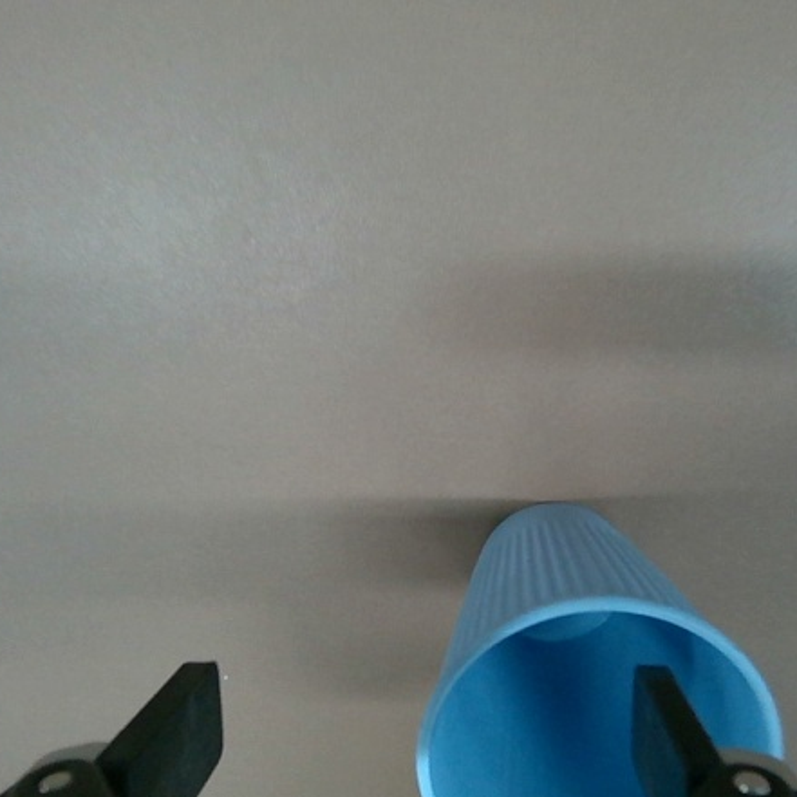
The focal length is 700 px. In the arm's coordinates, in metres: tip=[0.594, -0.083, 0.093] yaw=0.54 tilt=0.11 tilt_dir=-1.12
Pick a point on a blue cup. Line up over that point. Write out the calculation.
Blue cup: pixel (526, 778)
Spot straight below the gripper: (426, 706)
Gap right in the picture ≈ 0.026 m
Gap up in the picture ≈ -0.041 m
Picture right, in the arm's axes = (cos(yaw), sin(yaw)) = (cos(0.54), sin(0.54)) = (0.858, 0.514)
Picture up, in the arm's axes = (-sin(yaw), cos(yaw)) = (-0.514, 0.858)
Move = gap right × picture right + gap up × picture up = 0.026 × (0.858, 0.514) + (-0.041) × (-0.514, 0.858) = (0.043, -0.022) m
Goal = tip + move = (0.594, -0.083) + (0.043, -0.022) = (0.637, -0.105) m
Length of the move = √(0.043² + (-0.022)²) = 0.048 m
Lined up before the move (within 0.02 m)? 0.048 ≥ 0.02, so no
